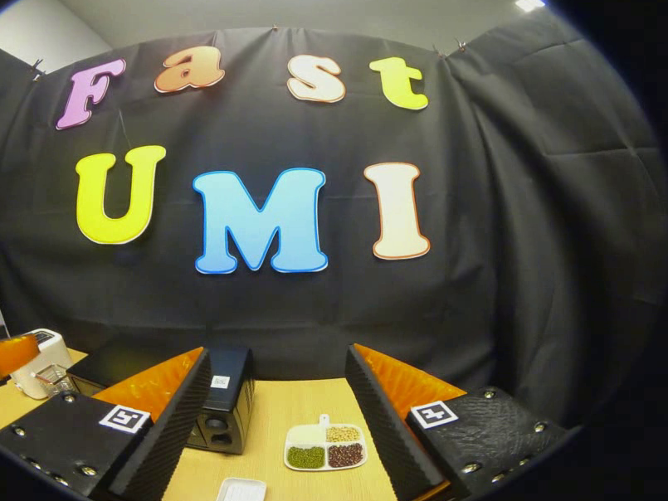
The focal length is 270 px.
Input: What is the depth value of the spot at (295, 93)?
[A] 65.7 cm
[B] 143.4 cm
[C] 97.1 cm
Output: [A]
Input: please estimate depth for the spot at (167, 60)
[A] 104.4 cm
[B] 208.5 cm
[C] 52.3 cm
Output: [C]
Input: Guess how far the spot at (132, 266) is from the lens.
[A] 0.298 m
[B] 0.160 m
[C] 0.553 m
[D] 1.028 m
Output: [C]
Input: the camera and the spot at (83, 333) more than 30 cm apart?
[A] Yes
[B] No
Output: [A]
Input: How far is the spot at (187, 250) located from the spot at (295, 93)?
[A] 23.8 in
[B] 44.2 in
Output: [A]
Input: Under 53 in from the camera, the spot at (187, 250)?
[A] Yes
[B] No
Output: [A]
